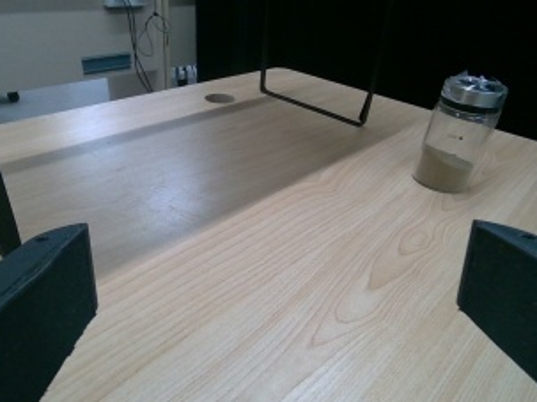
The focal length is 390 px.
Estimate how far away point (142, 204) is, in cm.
39.3
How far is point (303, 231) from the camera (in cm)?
37.7
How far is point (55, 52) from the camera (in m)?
1.503
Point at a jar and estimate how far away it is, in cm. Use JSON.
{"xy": [461, 133], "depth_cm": 41.1}
